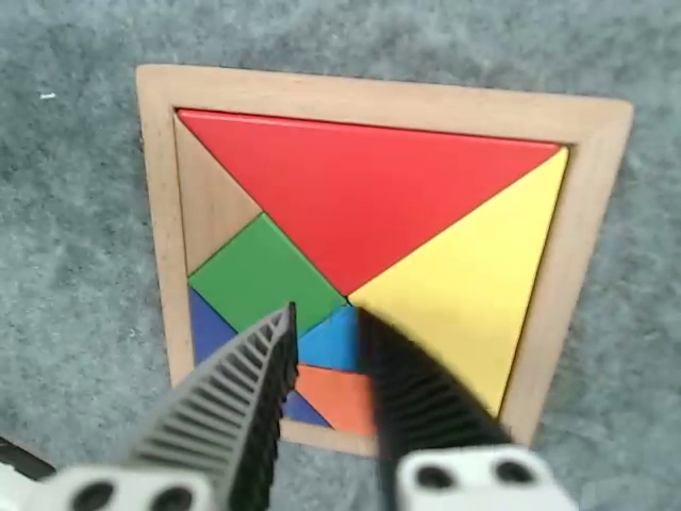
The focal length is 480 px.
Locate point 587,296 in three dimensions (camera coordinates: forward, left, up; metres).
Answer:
(0.137, -0.071, -0.011)

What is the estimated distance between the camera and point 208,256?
0.14m

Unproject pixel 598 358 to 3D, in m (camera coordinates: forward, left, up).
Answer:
(0.145, -0.078, -0.030)

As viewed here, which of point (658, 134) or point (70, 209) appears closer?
point (658, 134)

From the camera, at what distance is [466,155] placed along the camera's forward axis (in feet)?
0.39

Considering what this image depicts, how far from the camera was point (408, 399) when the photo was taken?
3.62 inches

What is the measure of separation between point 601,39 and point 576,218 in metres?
0.04

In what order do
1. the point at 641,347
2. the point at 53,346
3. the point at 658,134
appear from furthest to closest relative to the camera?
the point at 53,346 > the point at 641,347 > the point at 658,134

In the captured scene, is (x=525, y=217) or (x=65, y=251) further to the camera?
(x=65, y=251)

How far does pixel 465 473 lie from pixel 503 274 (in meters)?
0.07

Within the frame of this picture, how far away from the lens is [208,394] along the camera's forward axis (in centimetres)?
9.4

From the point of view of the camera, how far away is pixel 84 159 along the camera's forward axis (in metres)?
0.15

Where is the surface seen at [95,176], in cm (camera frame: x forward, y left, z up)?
(15.0, 7.6, 2.5)

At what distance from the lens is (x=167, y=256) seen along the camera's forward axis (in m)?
0.15

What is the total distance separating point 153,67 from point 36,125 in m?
0.05

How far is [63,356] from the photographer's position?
18.6 centimetres

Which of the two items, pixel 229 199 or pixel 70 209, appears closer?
pixel 229 199

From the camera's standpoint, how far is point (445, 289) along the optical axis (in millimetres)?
135

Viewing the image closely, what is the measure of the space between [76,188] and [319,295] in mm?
85

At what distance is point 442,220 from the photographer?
0.13 meters

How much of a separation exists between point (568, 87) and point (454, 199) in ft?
0.12

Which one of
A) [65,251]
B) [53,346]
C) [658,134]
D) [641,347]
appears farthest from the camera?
[53,346]

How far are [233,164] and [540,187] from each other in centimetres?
8.0
